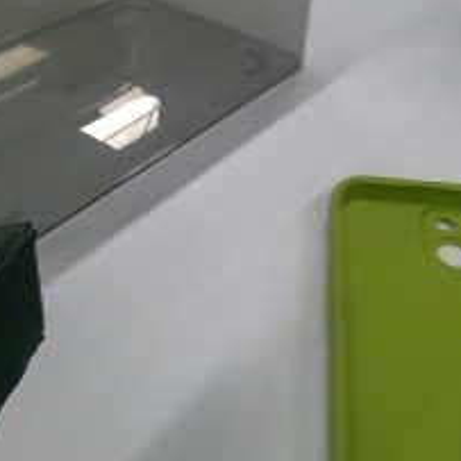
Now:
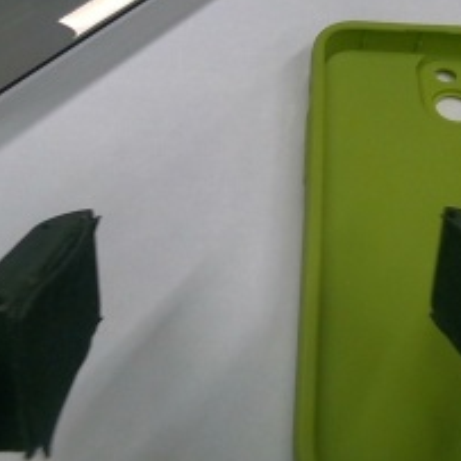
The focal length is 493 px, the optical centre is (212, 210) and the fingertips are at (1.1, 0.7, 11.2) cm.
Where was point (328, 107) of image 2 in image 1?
[345, 251]
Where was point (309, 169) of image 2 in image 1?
[332, 305]
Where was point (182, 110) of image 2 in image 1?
[217, 247]
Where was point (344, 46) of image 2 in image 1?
[357, 196]
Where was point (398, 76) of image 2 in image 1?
[404, 223]
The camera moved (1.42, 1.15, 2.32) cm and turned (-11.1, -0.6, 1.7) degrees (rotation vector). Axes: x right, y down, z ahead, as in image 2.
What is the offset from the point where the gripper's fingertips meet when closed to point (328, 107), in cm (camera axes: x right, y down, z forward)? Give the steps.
Same point in image 1: (345, 251)
Lens distortion: small
Without the rotation = (345, 251) rotated by (11.1, 0.6, -1.7) degrees = (351, 151)
Shift in y = 151 - 107 = 44 px
Pixels from centre = 151 - 210 = -59 px
Depth = (focal length * move down - pixels from centre * move ahead) / shift = (493 * 1.15 - (-59) * 2.32) / 44 = (566.95 - (-136.88)) / 44 = 703.83 / 44 = 16.0 cm
Right of the camera = (x - centre x) * depth / focal length = (328 - 212) * 16.0 / 493 = 3.8 cm
Down from the camera = (y - centre y) * depth / focal length = (107 - 210) * 16.0 / 493 = -3.3 cm
Offset = (right, down, depth) - fingertips = (3.8, -3.3, 16.0) - (1.1, 0.7, 11.2) = (2.7, -4.0, 4.8) cm
If I closed now, would that point be between the fingertips? no
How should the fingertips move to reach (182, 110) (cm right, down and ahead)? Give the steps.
Same point in image 1: (217, 247)
Lens distortion: small
Without the rotation = (217, 247) rotated by (11.1, 0.6, -1.7) degrees = (222, 151)
Shift in y = 151 - 110 = 41 px
Pixels from centre = 151 - 210 = -59 px
Depth = (focal length * move down - pixels from centre * move ahead) / shift = (493 * 1.15 - (-59) * 2.32) / 41 = (566.95 - (-136.88)) / 41 = 703.83 / 41 = 17.2 cm
Right of the camera = (x - centre x) * depth / focal length = (182 - 212) * 17.2 / 493 = -1.0 cm
Down from the camera = (y - centre y) * depth / focal length = (110 - 210) * 17.2 / 493 = -3.5 cm
Offset = (right, down, depth) - fingertips = (-1.0, -3.5, 17.2) - (1.1, 0.7, 11.2) = (-2.1, -4.2, 6.0) cm
If I closed now, would that point be between the fingertips? no
